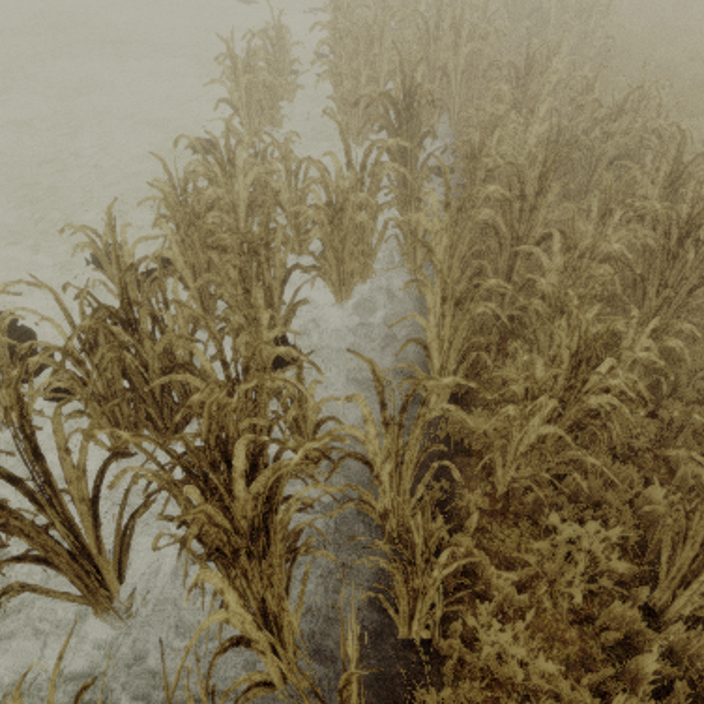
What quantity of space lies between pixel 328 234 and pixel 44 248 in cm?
390

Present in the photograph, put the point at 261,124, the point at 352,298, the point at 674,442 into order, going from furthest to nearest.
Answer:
1. the point at 261,124
2. the point at 352,298
3. the point at 674,442

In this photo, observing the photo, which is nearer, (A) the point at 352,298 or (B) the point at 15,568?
(B) the point at 15,568

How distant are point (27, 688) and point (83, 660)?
1.00ft

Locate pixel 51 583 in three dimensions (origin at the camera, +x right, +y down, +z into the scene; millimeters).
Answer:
(-1968, 1481, 4297)

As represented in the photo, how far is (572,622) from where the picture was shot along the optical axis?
13.1 ft

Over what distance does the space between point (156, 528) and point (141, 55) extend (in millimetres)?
10628

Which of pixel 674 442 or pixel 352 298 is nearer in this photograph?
pixel 674 442

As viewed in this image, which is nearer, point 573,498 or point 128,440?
point 128,440

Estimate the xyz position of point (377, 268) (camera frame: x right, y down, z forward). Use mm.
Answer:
(293, -964, 6627)

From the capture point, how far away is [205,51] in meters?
12.0

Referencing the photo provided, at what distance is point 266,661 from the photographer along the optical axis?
133 inches

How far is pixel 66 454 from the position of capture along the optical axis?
324 cm

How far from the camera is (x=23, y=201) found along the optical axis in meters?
7.90

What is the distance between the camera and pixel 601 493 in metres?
4.07

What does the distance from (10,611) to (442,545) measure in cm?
280

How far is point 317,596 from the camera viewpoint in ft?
13.6

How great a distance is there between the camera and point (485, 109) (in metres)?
6.38

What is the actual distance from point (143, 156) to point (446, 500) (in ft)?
23.2

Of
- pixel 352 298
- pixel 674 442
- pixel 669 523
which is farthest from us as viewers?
pixel 352 298

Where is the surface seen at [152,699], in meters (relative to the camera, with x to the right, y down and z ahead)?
(-1.13, 1.94, 3.79)

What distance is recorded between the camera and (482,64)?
875 centimetres

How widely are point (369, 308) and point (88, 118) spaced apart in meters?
6.65
